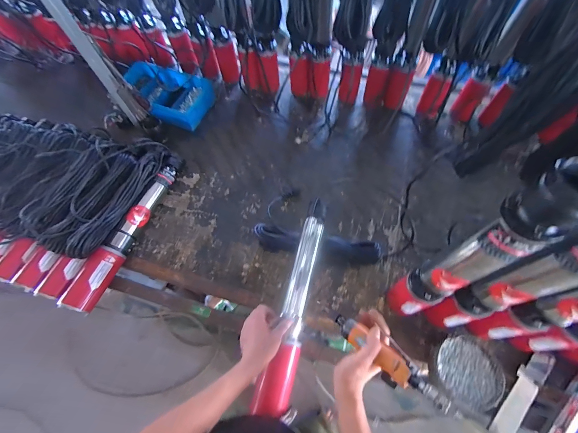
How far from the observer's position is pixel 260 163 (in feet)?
3.079

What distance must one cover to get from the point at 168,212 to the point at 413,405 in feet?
4.501

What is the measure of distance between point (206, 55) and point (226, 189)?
1.746 ft

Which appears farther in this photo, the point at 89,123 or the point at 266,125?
the point at 89,123

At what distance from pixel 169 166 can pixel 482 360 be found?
99.9 centimetres

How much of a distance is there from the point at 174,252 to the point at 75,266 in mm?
242

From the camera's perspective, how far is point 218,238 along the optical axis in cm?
81.0

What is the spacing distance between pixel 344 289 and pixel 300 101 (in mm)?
759

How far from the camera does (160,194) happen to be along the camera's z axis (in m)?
0.846

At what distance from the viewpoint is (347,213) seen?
0.824 metres

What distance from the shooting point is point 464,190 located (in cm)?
80.4

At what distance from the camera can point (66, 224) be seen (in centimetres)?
70.5

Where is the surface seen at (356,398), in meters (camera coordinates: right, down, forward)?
(0.109, 0.295, 0.435)

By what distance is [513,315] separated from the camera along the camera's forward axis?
1.724ft

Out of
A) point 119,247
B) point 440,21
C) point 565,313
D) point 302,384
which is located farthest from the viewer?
point 302,384

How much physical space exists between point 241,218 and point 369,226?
39.2 cm

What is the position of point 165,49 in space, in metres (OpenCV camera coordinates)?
(-0.502, -0.679, 1.089)

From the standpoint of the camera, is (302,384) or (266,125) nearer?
(266,125)

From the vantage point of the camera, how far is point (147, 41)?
3.516ft

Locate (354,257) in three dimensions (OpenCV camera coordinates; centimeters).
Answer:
(17.8, 11.2, 73.0)

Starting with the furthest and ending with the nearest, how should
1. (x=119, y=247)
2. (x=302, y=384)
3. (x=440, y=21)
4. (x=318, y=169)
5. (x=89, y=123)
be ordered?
(x=302, y=384)
(x=89, y=123)
(x=318, y=169)
(x=119, y=247)
(x=440, y=21)

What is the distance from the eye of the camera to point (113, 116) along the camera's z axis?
985 millimetres

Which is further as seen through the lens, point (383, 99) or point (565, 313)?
point (383, 99)
